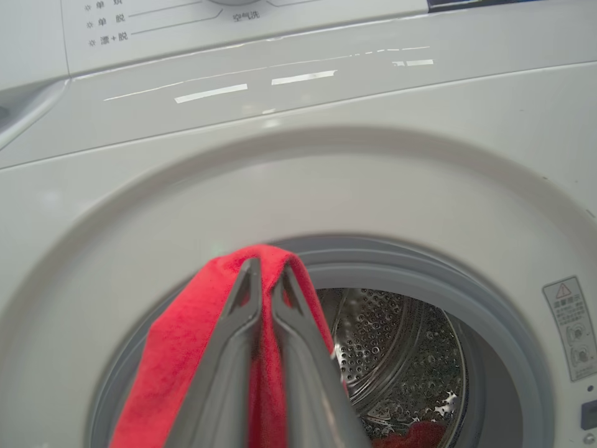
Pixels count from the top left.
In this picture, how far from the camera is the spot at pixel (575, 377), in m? 0.206 meters
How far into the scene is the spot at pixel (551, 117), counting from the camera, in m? 0.171 meters
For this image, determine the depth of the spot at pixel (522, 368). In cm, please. 19.5 centimeters
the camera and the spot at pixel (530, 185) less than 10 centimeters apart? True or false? False
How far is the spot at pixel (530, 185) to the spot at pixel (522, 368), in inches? 4.4 inches
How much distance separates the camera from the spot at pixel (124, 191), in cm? 15.0 centimeters
